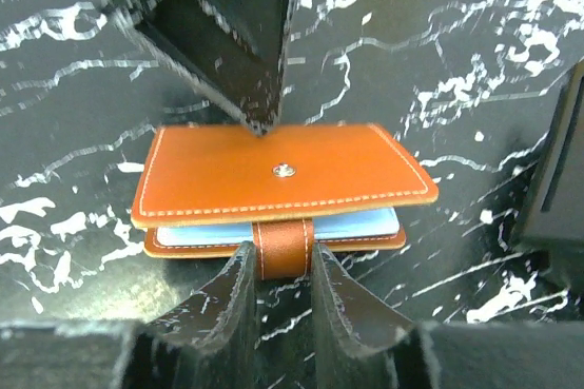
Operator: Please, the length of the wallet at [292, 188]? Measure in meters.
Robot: Around 0.103 metres long.
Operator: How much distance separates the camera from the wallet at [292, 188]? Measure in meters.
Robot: About 0.148 metres.
